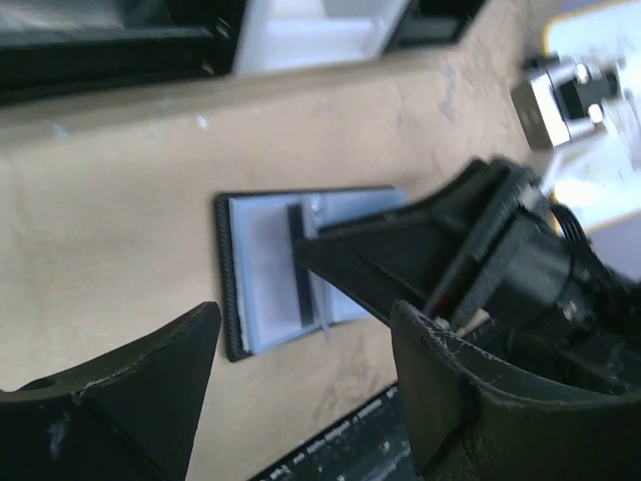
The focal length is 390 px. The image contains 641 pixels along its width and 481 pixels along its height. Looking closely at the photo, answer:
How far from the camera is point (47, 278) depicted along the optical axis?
17.7 cm

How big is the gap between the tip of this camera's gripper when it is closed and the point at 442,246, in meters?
0.089

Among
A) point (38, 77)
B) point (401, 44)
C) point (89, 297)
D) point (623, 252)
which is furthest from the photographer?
point (623, 252)

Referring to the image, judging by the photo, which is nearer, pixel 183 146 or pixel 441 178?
pixel 183 146

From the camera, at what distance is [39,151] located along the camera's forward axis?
17.3 centimetres

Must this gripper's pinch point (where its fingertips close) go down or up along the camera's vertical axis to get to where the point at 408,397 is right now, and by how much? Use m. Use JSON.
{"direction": "down", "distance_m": 0.022}

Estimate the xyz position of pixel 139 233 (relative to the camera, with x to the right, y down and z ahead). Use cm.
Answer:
(-9.8, -0.5, 20.4)

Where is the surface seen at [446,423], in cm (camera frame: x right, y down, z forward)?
(2.6, 3.9, 8.4)

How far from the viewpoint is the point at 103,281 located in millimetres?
193

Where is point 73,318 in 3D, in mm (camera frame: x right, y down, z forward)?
(-121, 36, 185)

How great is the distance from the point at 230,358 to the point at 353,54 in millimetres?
213

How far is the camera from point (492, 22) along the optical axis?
454 mm

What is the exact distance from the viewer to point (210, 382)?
0.771ft

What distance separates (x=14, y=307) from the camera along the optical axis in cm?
17.0

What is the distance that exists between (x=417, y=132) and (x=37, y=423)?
0.361m

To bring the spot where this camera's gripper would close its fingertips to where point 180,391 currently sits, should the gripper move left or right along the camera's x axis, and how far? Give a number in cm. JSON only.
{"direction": "left", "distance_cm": 3.1}

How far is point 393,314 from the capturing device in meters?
0.141

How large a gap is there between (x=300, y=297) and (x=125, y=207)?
122mm

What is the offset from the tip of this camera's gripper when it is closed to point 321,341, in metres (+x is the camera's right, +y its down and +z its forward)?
(0.005, 0.049, 0.147)

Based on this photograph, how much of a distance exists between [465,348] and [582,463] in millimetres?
50

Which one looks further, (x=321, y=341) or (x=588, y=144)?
(x=321, y=341)

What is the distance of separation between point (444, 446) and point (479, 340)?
408 millimetres

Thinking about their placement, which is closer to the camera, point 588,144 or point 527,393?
point 527,393

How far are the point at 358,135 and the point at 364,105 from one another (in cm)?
2.6

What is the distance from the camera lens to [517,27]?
1.641ft

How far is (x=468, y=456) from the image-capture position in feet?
0.236

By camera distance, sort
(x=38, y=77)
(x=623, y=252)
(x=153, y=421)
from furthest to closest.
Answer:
(x=623, y=252) > (x=38, y=77) > (x=153, y=421)
